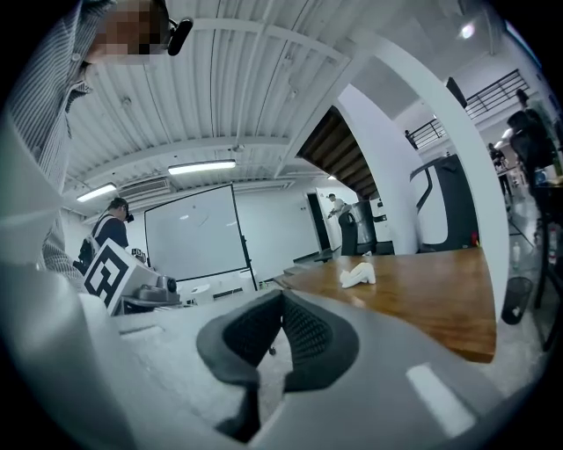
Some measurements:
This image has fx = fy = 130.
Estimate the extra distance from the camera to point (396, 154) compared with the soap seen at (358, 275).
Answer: 0.62 metres
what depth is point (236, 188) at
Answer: 3.19 metres
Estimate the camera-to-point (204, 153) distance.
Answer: 2.14 metres
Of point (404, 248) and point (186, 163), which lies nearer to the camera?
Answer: point (404, 248)
